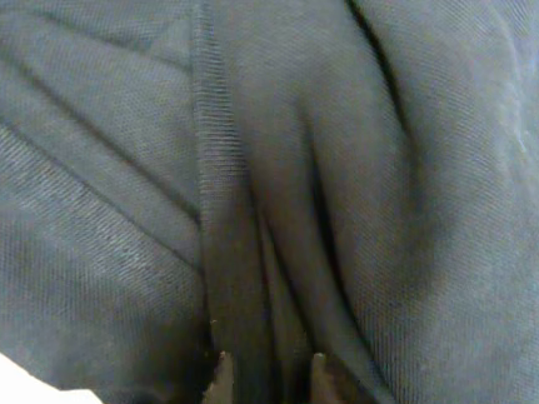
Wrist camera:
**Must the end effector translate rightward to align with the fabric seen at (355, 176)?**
yes

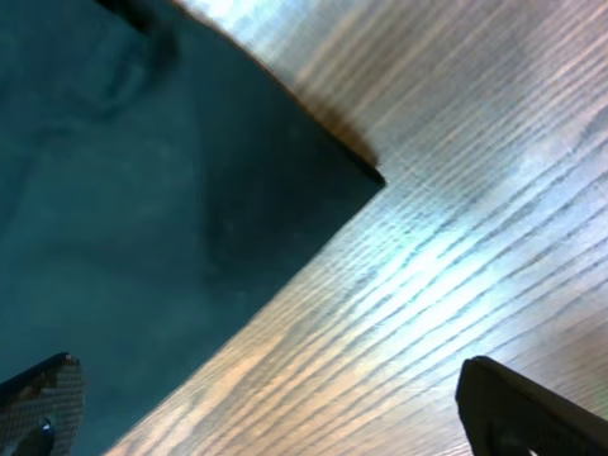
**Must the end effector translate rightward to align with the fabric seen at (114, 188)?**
no

